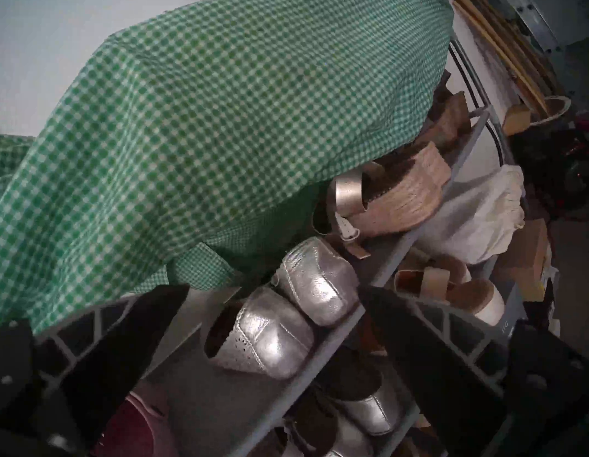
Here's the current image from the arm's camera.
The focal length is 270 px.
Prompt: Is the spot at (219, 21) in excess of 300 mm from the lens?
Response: No.

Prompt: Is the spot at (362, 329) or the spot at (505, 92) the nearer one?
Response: spot at (362, 329)

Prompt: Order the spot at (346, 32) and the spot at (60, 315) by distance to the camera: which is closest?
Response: spot at (60, 315)

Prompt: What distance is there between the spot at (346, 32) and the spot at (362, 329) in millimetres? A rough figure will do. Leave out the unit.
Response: 403

